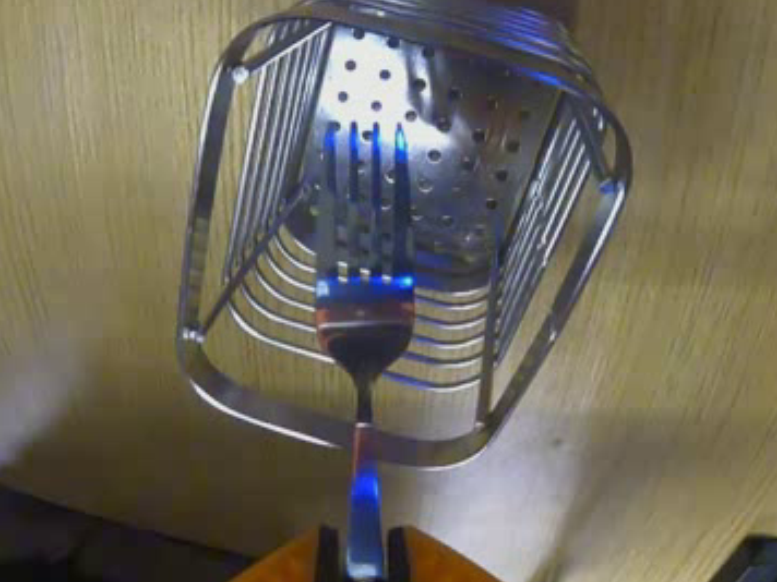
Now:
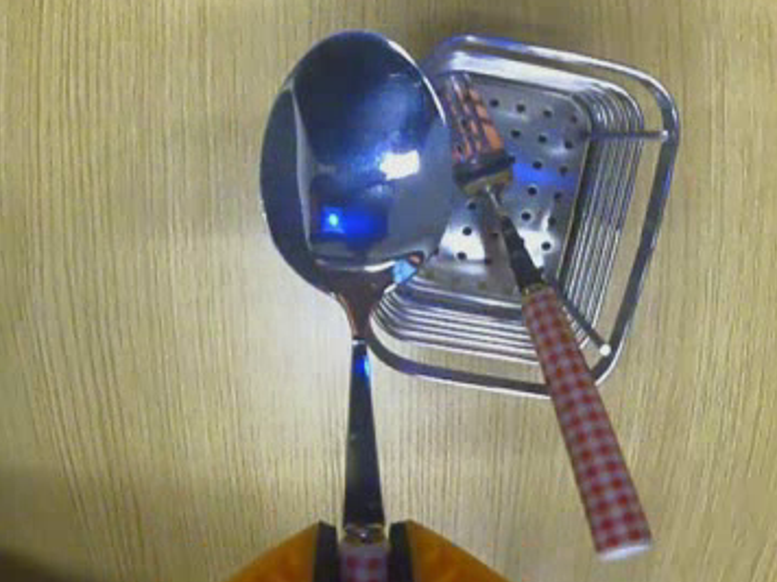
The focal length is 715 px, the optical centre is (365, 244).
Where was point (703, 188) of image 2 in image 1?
[715, 153]
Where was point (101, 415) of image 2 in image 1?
[32, 323]
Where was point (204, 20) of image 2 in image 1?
out of view
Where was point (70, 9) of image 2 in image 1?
out of view
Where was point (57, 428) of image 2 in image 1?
out of view
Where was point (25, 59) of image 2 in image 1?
out of view
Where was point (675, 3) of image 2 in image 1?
out of view
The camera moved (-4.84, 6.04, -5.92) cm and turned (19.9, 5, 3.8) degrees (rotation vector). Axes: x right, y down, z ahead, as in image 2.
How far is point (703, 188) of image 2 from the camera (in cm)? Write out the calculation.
Same point in image 1: (715, 153)
Lens distortion: too large to triangulate
Estimated depth ~ 27.3 cm
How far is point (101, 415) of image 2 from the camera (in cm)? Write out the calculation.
Same point in image 1: (32, 323)
Lens distortion: too large to triangulate
Estimated depth ~ 32.4 cm
